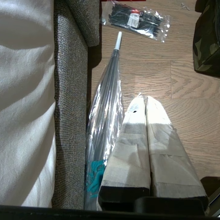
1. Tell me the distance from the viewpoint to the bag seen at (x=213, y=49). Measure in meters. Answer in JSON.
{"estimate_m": 0.518}
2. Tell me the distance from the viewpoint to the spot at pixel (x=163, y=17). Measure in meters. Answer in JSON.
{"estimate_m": 0.682}
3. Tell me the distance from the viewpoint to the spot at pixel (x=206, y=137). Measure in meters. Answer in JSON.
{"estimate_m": 0.616}
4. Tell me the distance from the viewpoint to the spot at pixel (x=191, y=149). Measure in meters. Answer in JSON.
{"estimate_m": 0.615}
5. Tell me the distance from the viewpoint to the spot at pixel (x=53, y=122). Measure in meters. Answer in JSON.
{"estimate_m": 0.318}
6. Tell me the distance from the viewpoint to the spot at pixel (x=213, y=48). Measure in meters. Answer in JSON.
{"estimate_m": 0.522}
